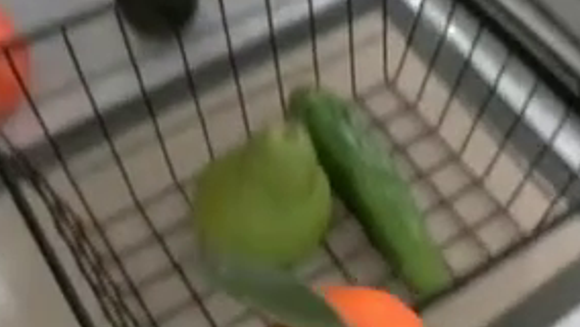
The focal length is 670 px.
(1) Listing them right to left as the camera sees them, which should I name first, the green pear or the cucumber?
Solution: the cucumber
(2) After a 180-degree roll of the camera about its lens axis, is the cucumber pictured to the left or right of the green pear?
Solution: left
